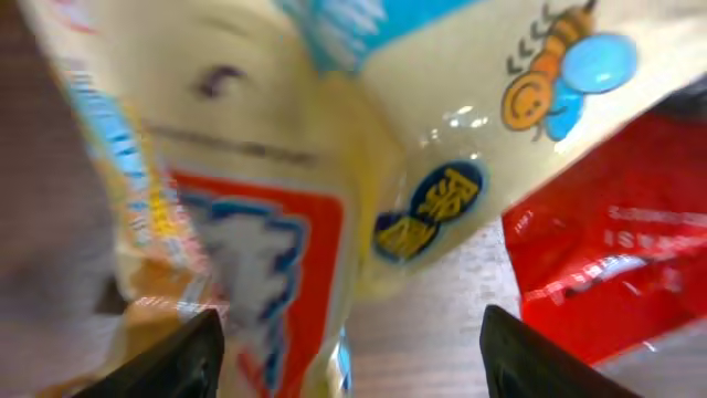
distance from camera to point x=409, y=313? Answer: About 15.8 centimetres.
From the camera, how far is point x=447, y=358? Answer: About 17.2 centimetres.
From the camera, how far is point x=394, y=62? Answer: About 10.4 centimetres.
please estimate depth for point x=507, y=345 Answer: About 7.9 centimetres.
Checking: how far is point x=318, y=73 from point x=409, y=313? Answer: About 10.7 centimetres.
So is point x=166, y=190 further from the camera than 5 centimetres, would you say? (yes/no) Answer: Yes.
